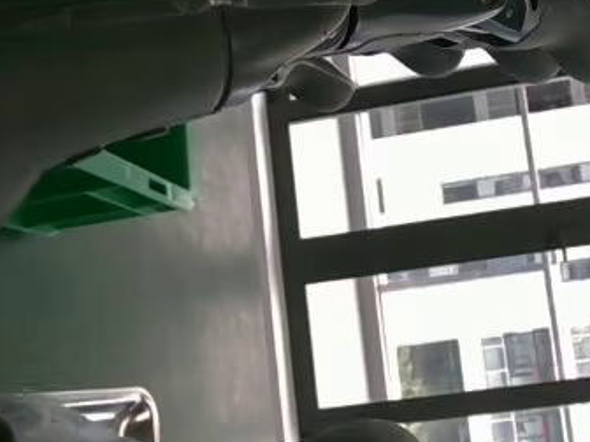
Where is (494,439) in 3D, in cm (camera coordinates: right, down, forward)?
(56.3, 62.0, 205.7)

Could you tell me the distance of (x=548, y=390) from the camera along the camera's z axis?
2.019m

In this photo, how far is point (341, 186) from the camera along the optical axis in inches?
93.45

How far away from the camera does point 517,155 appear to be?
2197mm

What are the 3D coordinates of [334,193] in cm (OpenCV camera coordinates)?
(13.1, -8.3, 237.6)

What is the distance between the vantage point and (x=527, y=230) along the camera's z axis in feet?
6.946

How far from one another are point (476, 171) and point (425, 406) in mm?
715

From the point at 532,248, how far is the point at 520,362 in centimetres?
33.1

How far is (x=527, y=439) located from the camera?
2022 millimetres

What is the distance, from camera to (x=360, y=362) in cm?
225.9

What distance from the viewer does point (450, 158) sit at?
2.270 metres

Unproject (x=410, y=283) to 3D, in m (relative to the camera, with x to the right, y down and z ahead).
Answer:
(0.348, 0.187, 2.246)

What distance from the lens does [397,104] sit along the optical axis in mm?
2359

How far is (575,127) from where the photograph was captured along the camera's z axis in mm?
2145
